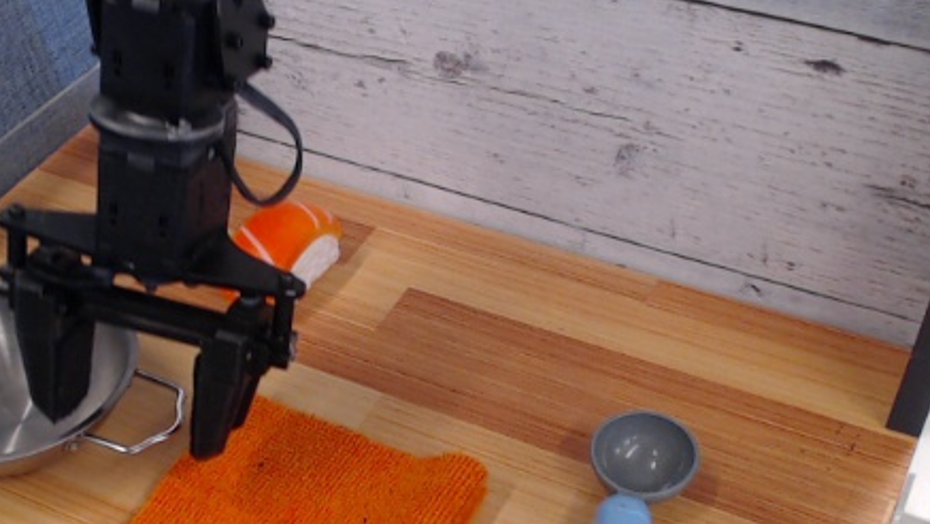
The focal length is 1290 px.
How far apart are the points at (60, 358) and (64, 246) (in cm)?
4.2
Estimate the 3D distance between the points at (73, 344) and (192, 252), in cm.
5.9
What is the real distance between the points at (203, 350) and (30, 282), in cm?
6.0
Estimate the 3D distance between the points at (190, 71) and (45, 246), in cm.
8.9
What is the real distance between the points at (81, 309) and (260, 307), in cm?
6.1
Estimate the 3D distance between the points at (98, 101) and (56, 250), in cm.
6.1
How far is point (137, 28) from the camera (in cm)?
36.3
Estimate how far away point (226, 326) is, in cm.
40.2
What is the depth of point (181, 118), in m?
0.372
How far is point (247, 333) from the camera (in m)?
0.401
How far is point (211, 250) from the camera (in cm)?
41.3
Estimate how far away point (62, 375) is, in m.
0.433
